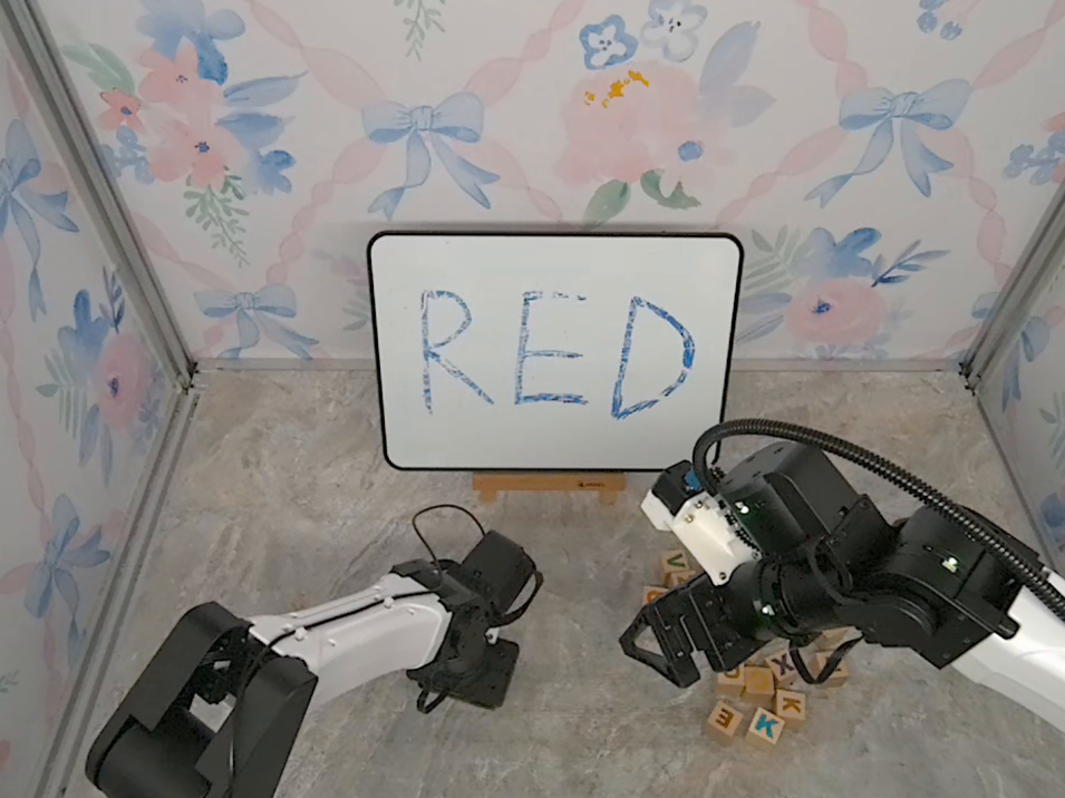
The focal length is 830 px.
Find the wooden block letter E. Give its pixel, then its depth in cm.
(725, 719), 87.5 cm
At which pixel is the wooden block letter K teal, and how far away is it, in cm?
(763, 729), 86.7 cm
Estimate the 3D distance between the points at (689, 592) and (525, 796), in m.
0.382
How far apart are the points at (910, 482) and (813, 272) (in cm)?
76.8
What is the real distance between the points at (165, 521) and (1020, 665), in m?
0.963
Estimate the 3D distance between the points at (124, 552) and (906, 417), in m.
1.083
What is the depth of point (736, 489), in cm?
52.6
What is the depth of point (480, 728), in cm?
89.9
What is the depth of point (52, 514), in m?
0.947
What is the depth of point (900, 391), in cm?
121.2
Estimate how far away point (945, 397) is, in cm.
121.0
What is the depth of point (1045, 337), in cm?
112.2
